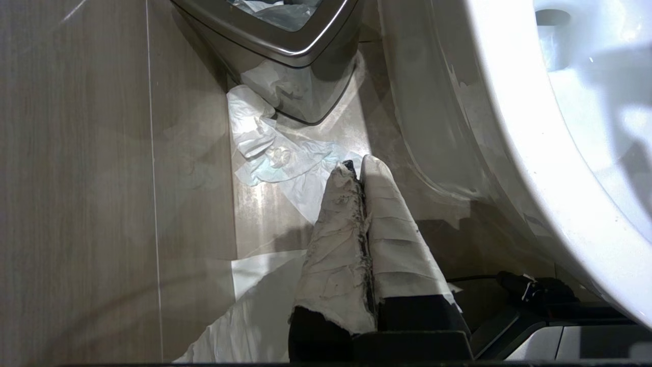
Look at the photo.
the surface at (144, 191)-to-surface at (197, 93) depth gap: 16.4 centimeters.
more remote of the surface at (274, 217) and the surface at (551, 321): The surface at (274, 217).
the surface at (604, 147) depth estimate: 38.6 centimeters.
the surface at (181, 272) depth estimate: 44.6 centimeters.
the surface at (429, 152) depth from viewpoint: 67.2 centimeters.
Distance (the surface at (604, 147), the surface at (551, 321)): 21.8 centimeters.
